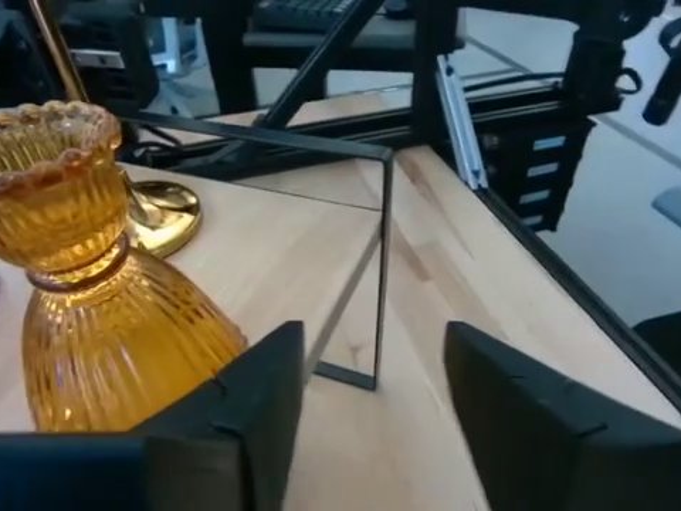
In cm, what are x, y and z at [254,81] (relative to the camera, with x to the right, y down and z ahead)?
(-15.0, -30.2, 79.7)

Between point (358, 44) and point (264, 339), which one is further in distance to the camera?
point (358, 44)

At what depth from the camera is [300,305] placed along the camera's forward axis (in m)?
0.177

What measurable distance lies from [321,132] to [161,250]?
0.407 m

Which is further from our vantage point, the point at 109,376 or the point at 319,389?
the point at 319,389

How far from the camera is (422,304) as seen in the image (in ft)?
1.224

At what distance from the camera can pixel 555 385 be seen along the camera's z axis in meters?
0.072

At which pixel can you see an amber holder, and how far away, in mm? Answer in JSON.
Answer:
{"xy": [74, 284], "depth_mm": 107}

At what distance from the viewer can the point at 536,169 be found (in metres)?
0.630

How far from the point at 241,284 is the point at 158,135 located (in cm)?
42.0

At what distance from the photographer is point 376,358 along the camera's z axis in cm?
30.6

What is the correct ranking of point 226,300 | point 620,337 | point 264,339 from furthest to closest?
point 620,337
point 226,300
point 264,339

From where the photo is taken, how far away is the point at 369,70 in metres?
0.737

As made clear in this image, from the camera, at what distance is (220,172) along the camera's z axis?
51.5 cm

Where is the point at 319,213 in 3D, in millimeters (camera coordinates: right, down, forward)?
(-10, -20, 223)

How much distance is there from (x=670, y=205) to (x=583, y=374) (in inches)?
17.68

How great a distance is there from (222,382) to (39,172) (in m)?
0.056

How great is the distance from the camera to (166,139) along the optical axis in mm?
540
